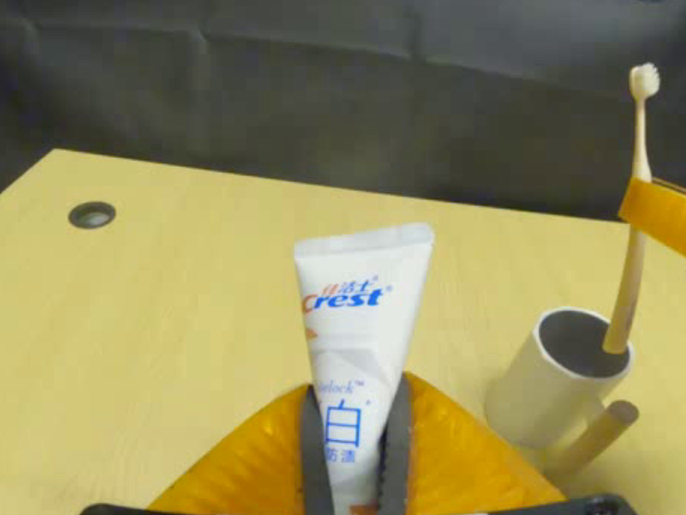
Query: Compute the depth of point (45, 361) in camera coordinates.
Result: Around 0.364 m
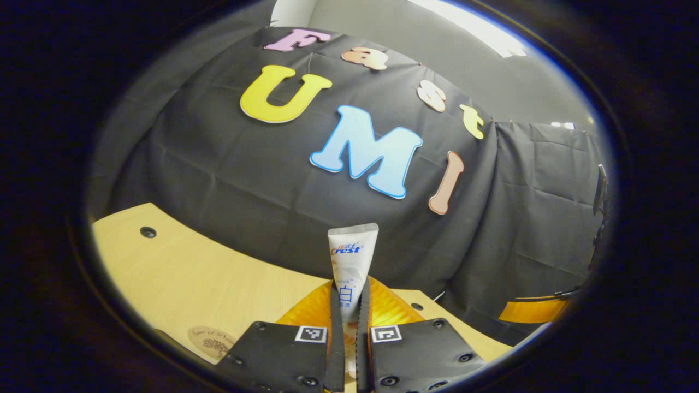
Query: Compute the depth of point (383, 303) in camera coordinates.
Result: Around 0.090 m
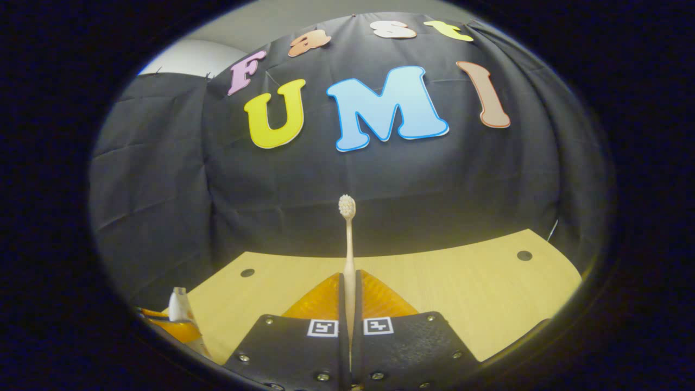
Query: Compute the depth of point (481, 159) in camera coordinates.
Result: Around 0.397 m
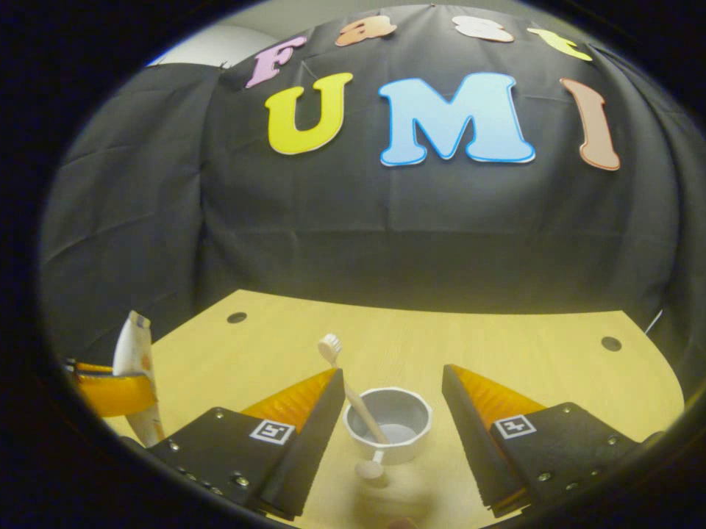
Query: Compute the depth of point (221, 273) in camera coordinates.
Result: Around 0.863 m
